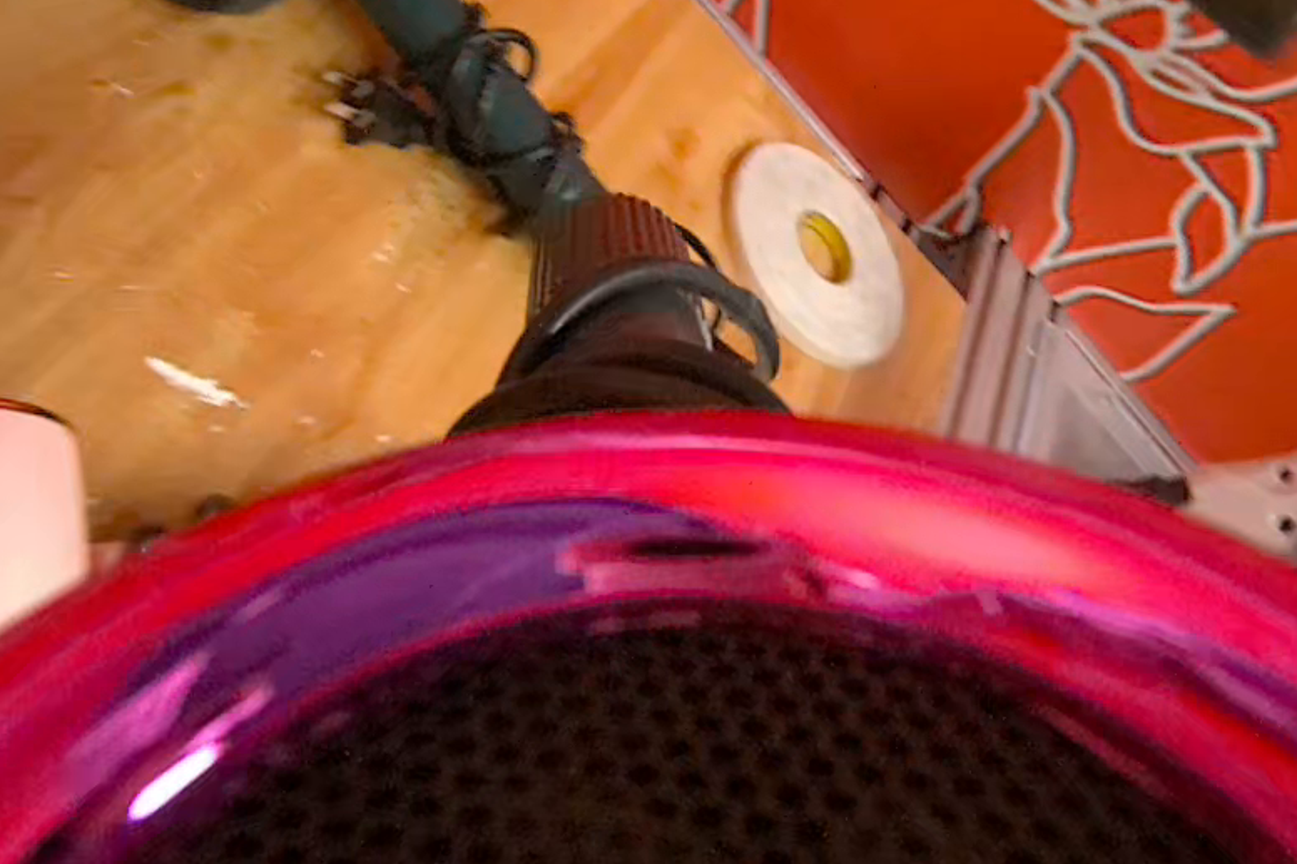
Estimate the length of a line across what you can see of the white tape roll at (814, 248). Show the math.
Physical size ≈ 12.7 cm
Edges: (751, 149), (881, 358)
Apparent size = √((881 − 751)² + (358 − 149)²) = 246 px
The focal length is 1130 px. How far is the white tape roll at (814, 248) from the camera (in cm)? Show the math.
Distance = focal length × physical size ÷ apparent size = 1130 × 12.7 ÷ 246 = 58.3 cm
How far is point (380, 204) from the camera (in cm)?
44.4
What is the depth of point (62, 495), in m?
0.273
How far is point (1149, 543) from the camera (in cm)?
6.1
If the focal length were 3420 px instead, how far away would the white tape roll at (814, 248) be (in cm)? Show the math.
Distance = focal length × physical size ÷ apparent size = 3420 × 12.7 ÷ 246 = 176.6 cm
